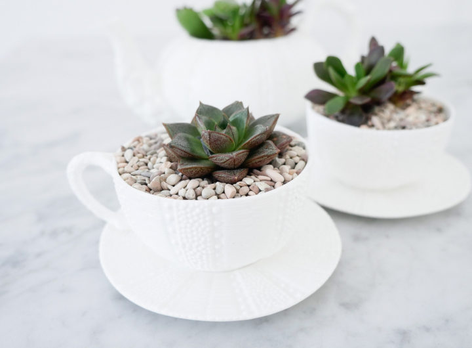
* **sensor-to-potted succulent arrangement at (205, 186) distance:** 387 mm
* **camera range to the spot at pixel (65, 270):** 437 mm
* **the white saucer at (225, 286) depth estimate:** 396 mm
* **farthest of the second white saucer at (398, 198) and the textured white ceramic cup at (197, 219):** The second white saucer
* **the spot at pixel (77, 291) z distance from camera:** 417 mm
